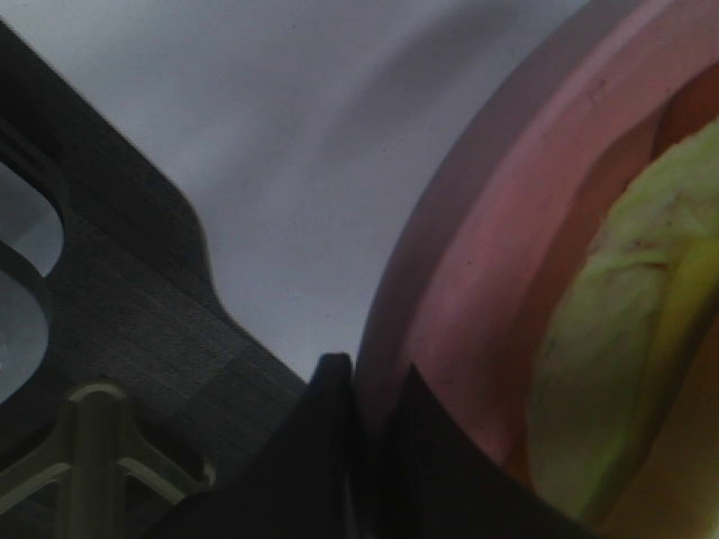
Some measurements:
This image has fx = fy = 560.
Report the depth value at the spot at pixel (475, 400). That's 0.130 m.
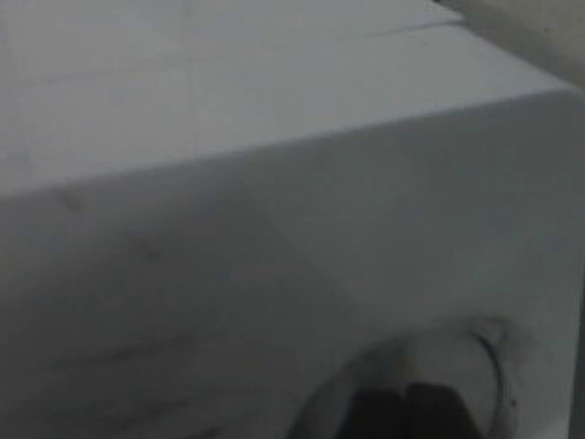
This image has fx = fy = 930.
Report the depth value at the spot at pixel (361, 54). That's 0.124 m.
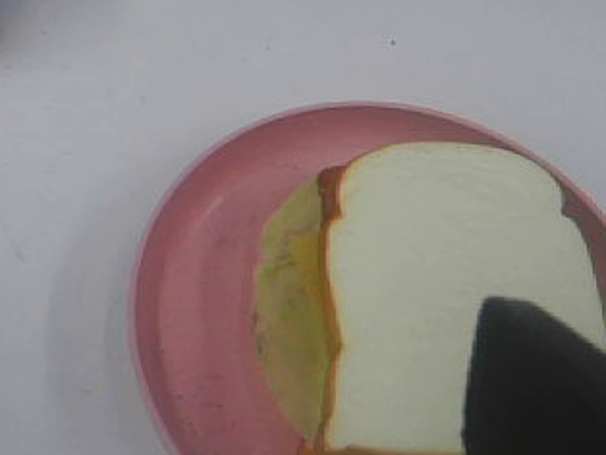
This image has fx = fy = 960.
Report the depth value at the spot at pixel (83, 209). That's 0.437 m.
